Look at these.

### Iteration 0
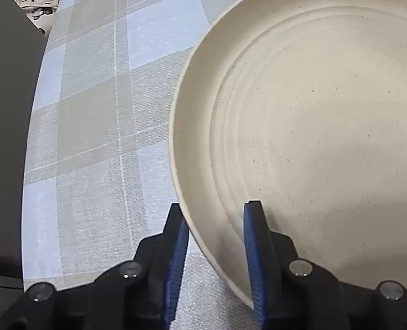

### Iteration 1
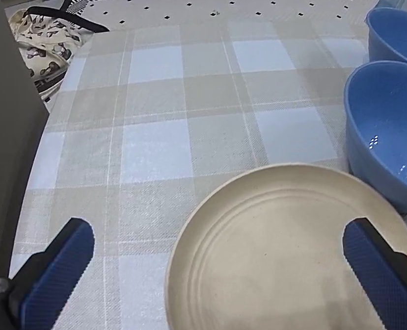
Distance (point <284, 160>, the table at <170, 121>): 130 millimetres
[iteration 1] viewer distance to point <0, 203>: 398 millimetres
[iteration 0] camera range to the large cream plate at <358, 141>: 137 millimetres
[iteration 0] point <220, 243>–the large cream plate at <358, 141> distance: 85 millimetres
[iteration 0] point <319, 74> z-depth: 150 millimetres
